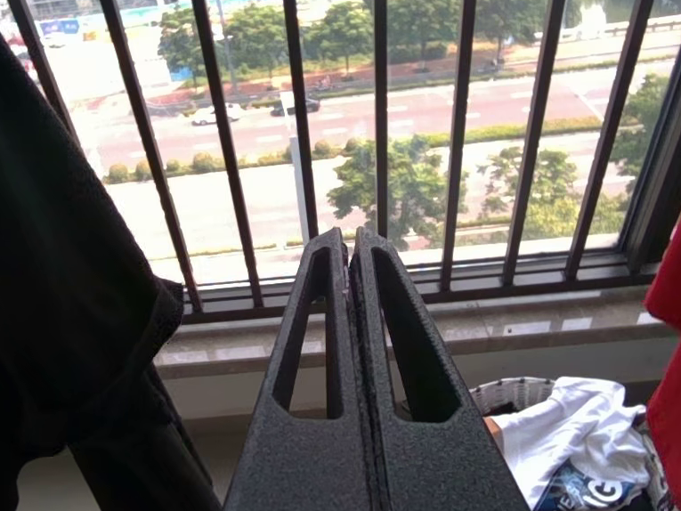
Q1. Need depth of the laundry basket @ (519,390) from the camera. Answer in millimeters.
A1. 1044

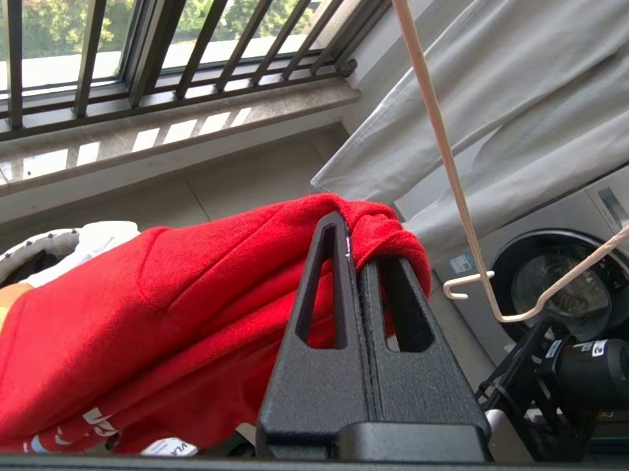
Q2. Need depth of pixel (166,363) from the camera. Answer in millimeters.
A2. 136

